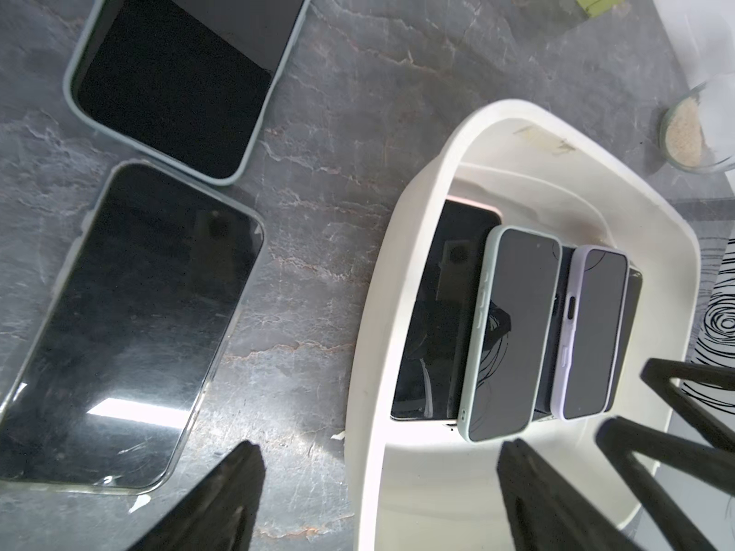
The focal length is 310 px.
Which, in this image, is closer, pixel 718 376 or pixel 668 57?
pixel 718 376

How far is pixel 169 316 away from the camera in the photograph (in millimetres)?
162

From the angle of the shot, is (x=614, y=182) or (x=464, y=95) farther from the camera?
(x=464, y=95)

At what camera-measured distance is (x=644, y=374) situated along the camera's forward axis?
203mm

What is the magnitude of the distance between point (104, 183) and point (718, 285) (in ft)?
3.03

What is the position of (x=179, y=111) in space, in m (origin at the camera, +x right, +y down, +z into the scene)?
(-0.091, -0.075, 0.155)

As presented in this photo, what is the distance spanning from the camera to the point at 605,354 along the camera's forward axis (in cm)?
28.8

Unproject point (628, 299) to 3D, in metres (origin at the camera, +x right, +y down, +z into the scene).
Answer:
(0.267, 0.023, 0.303)

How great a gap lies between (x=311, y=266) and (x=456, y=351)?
0.11 m

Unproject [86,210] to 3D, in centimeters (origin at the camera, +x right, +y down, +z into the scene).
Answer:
(-13.2, -2.9, 15.1)

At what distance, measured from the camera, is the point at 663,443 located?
0.407ft

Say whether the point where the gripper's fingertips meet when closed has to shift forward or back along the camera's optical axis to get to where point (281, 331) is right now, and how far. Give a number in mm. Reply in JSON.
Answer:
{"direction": "forward", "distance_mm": 102}

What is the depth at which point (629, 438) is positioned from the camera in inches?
5.29

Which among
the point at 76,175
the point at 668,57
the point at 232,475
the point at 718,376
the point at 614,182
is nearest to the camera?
the point at 232,475

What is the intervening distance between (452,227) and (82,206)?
0.658 feet

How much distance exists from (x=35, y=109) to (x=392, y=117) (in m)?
0.18

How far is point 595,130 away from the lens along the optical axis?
31.9cm

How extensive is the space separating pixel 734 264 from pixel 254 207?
0.87 m

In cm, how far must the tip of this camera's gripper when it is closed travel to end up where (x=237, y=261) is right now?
12.2

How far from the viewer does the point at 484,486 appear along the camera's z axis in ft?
0.99

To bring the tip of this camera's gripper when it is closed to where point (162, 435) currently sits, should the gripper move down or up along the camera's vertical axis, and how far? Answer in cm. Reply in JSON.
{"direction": "down", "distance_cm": 2.8}

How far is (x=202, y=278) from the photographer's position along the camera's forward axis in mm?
166

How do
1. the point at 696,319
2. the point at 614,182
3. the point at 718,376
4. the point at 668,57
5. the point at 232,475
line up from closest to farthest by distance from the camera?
the point at 232,475 < the point at 718,376 < the point at 614,182 < the point at 668,57 < the point at 696,319

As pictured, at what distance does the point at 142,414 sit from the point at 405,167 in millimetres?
208

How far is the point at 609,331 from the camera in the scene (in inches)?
11.25

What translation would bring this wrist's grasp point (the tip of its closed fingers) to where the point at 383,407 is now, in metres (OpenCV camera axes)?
(0.004, 0.005, 0.045)

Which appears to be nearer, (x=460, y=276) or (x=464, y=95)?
(x=460, y=276)
